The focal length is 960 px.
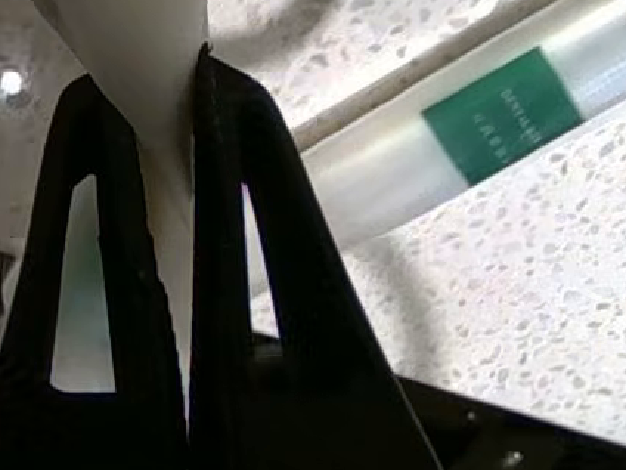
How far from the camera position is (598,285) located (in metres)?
0.288

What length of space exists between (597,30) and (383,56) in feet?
0.148

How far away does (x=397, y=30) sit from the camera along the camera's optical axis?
22.1 cm

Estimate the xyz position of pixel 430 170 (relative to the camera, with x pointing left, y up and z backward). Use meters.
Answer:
(-0.026, 0.016, -0.240)

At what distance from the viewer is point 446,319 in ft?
0.945

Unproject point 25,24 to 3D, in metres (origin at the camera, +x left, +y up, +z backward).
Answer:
(0.063, 0.047, -0.204)

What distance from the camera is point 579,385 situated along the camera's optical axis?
1.037 ft

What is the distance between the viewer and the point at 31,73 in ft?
0.694

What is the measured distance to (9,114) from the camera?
21.8 centimetres

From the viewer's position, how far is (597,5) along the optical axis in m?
0.223

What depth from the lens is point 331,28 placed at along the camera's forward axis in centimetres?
21.7

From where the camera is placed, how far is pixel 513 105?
0.736ft

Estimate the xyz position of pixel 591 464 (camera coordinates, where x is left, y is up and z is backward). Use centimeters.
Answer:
(-13.6, -11.6, -55.3)
